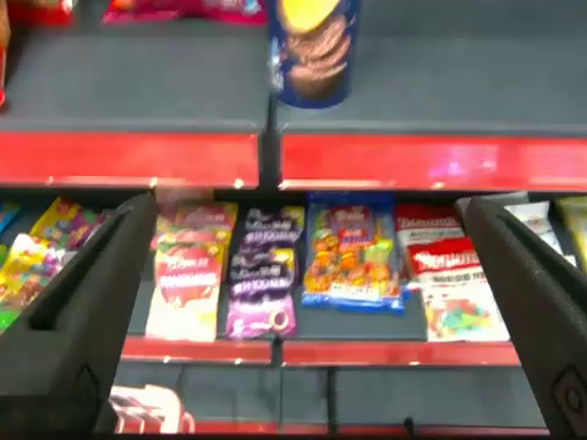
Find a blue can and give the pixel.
x=313, y=55

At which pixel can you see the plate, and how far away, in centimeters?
I can't tell, because I don't see any plate.

